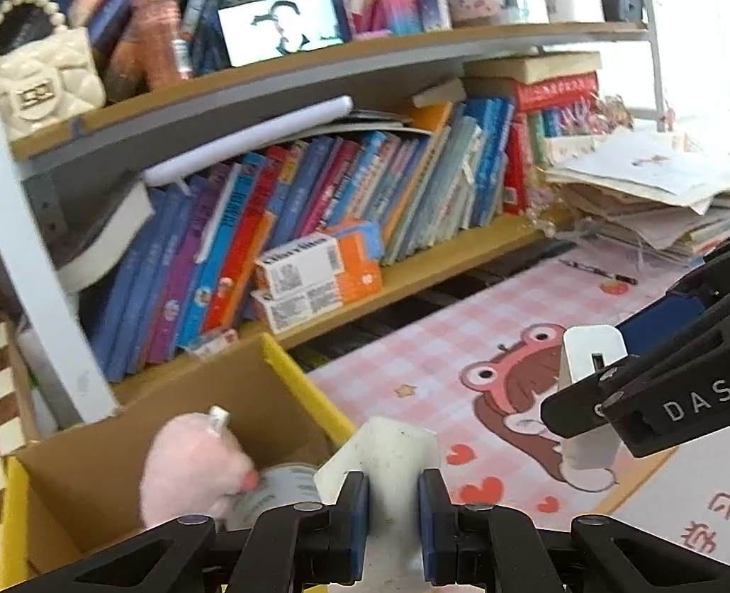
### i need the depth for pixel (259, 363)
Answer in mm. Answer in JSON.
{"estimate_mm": 416}

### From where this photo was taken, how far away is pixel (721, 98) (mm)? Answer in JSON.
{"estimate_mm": 1381}

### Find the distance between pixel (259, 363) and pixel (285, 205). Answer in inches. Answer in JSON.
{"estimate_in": 9.9}

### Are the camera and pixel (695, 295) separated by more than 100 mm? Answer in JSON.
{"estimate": true}

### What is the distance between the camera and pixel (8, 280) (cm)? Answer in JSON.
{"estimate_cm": 62.4}

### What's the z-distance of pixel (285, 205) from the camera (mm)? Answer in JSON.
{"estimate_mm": 611}

